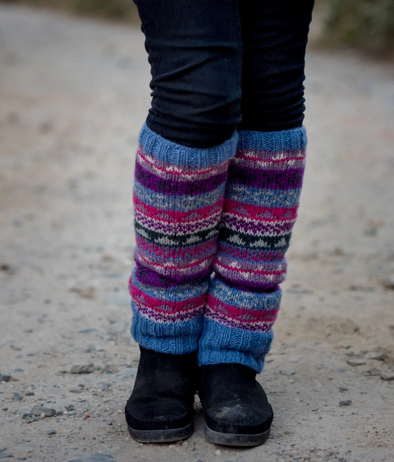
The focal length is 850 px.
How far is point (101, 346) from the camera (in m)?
1.66
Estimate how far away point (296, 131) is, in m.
1.31
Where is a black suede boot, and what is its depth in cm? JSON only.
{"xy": [162, 397], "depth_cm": 131.1}
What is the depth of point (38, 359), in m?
1.61
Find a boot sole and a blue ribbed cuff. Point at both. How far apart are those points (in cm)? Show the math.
Boot sole: at (235, 438), depth ≈ 126.2 cm
Blue ribbed cuff: at (184, 151), depth ≈ 122.0 cm
Offset across the image ≈ 42.6 cm
Depth offset = 126.2 − 122.0 = 4.2 cm
Straight-line distance = √(offset across the image² + depth offset²) = √(42.6² + 4.2²) = 42.8 cm
